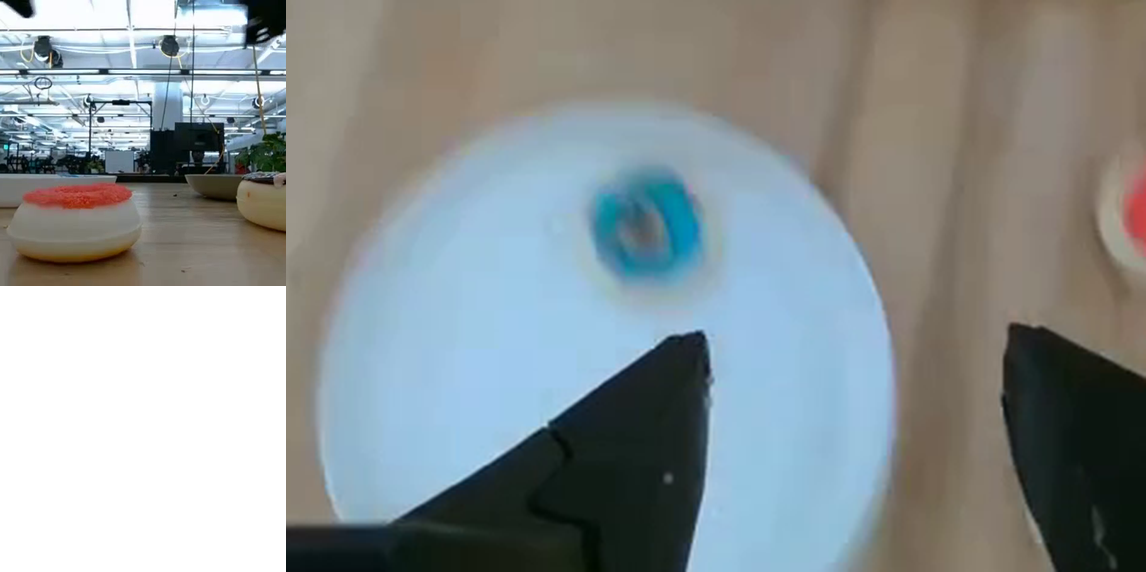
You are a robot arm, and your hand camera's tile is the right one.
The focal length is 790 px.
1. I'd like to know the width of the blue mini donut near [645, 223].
3.8 cm
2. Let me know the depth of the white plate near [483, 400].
27.9 cm
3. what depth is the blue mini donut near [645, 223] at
28.2 cm
